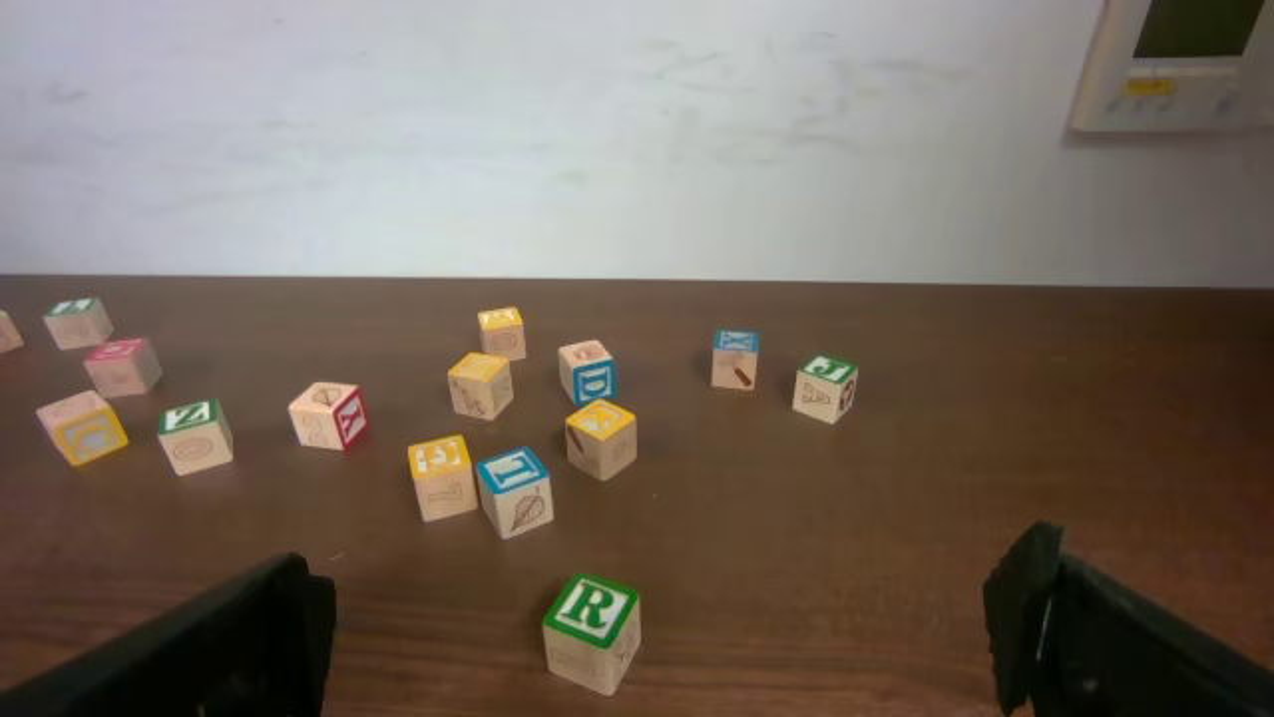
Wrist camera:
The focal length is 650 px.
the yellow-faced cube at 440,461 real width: 1.2 in
